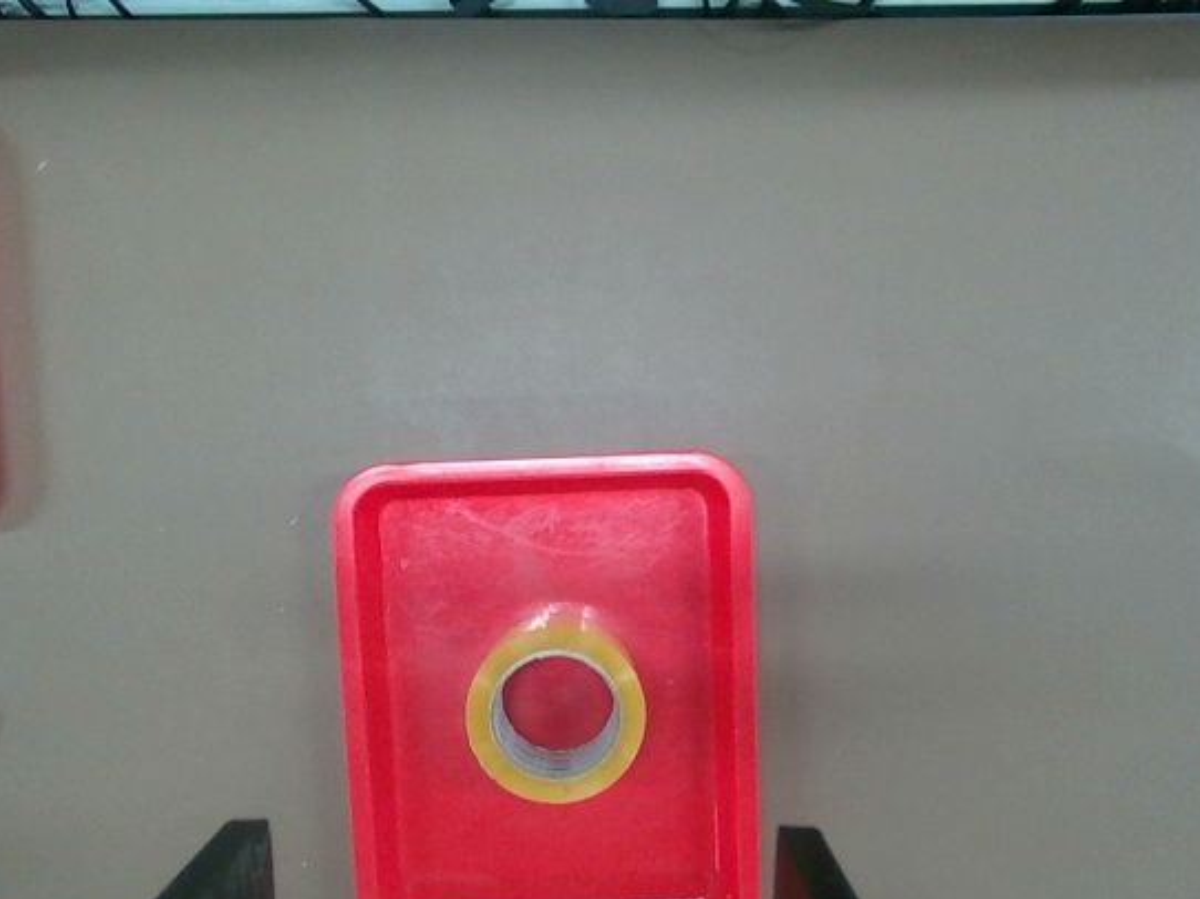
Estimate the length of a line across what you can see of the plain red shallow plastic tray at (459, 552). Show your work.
Real size ≈ 26.3 cm
Edges: (346, 718), (753, 702)
Size in pixels = √((753 − 346)² + (718 − 702)²) = 407 px
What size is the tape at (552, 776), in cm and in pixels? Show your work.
Real size ≈ 11.4 cm
Edges: (523, 627), (587, 797)
Size in pixels = √((587 − 523)² + (797 − 627)²) = 182 px
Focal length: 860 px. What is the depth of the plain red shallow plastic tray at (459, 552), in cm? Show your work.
Depth = focal length × real size / size in pixels = 860 × 26.3 / 407 = 55.6 cm
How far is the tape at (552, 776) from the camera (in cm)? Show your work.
Depth = focal length × real size / size in pixels = 860 × 11.4 / 182 = 53.9 cm
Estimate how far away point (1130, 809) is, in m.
0.588
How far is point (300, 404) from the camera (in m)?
0.565
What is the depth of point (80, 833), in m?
0.585
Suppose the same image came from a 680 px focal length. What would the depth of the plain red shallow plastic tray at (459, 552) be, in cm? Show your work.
Depth = focal length × real size / size in pixels = 680 × 26.3 / 407 = 43.9 cm
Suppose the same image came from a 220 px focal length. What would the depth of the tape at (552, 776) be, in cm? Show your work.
Depth = focal length × real size / size in pixels = 220 × 11.4 / 182 = 13.8 cm
